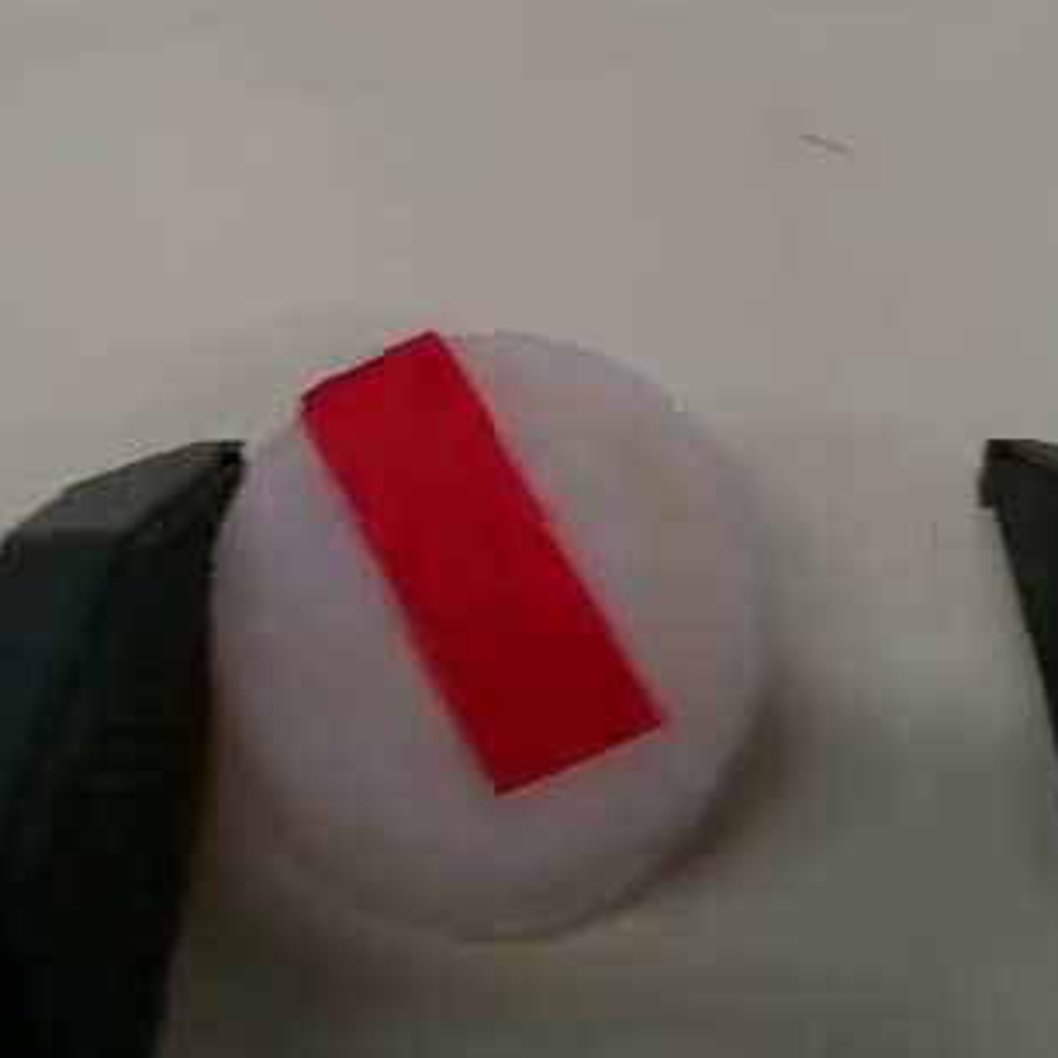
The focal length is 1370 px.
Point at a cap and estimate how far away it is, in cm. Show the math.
Location: (485, 624)
Endpoints: (489, 337), (489, 935)
Apparent span = 935 - 337 = 598 px
Real span ≈ 3.8 cm
Distance from the camera = focal length · real span / apparent span = 1370 · 3.8 / 598 = 8.7 cm
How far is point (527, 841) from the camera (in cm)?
8.1
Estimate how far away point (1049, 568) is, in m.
0.090
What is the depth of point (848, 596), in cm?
10.1
